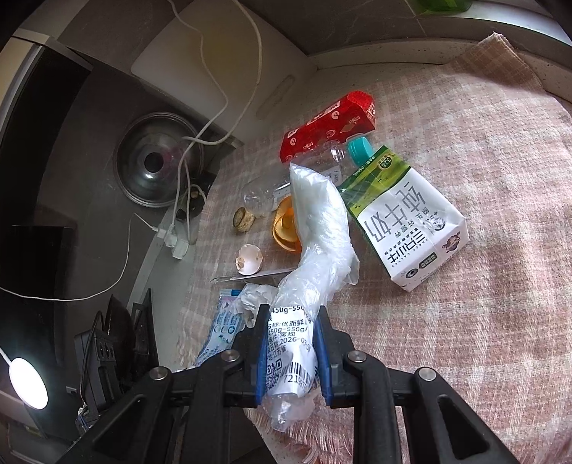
the surface at (307,246) distance from viewpoint: 5 inches
Euclidean distance the surface at (339,70) to the surface at (307,246): 19 inches
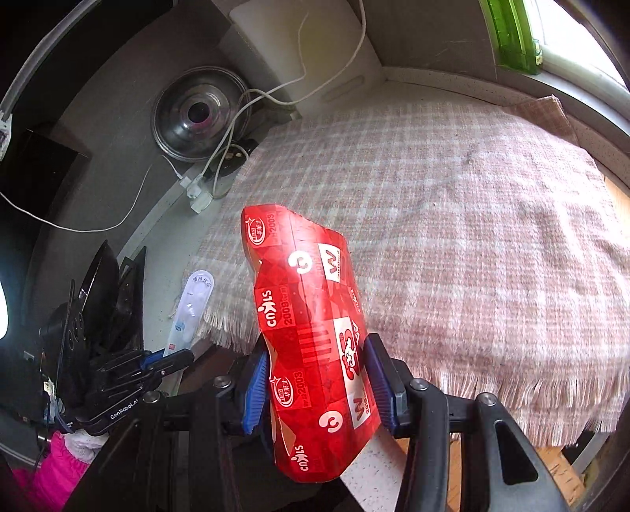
the surface at (436,132) distance from viewpoint: 12 inches
Euclidean distance the surface at (237,423) to the surface at (436,132): 16 inches
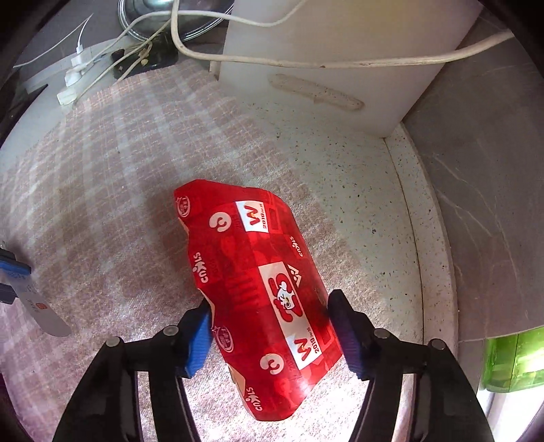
the surface at (320,258) distance from viewpoint: 7 inches
Euclidean distance the surface at (386,346) to the surface at (273,320): 2 inches
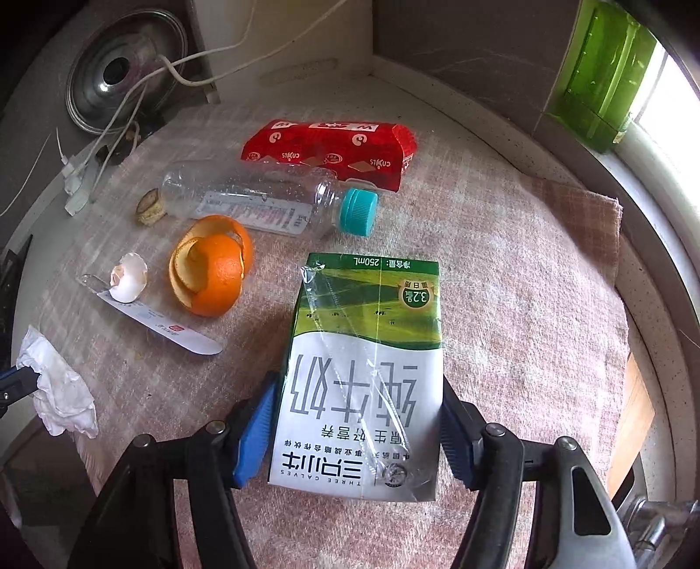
the surface at (277,426) distance from viewpoint: 4 inches
Euclidean distance the surface at (351,510) to the surface at (219,325): 6 inches
